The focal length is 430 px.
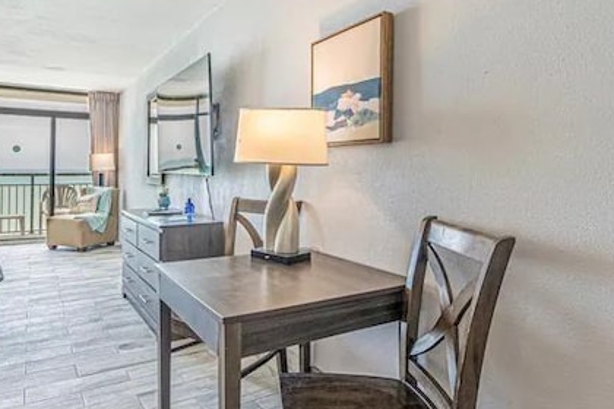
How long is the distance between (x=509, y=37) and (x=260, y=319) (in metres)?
1.11

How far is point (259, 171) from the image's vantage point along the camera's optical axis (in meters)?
2.65

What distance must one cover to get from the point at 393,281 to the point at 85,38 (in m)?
3.78

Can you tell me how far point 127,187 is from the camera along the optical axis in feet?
20.4

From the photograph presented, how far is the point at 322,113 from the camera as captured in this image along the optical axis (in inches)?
66.2

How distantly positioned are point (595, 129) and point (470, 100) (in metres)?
0.38

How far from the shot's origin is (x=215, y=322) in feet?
4.02

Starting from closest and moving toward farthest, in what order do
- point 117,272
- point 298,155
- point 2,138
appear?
point 298,155 → point 117,272 → point 2,138

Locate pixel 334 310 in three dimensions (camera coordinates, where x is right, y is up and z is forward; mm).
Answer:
(81, -328, 1393)

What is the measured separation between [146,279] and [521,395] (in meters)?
2.41

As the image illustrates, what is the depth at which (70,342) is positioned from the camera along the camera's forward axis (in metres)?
2.77

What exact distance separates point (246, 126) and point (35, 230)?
21.4 feet

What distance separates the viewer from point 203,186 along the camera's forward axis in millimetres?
3482

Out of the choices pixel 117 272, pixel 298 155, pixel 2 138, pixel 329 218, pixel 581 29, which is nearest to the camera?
pixel 581 29

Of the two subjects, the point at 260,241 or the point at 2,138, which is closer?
the point at 260,241

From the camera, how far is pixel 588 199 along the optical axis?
1.13 m

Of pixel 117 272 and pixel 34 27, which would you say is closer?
pixel 34 27

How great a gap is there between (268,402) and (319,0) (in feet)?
6.47

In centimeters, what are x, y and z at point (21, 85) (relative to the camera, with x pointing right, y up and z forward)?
(-423, 177, 598)

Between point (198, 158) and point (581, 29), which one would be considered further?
point (198, 158)

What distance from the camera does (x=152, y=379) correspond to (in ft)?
7.68

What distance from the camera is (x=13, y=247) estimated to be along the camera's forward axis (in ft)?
18.8

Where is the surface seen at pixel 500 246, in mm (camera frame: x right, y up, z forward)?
(456, -94, 1056)
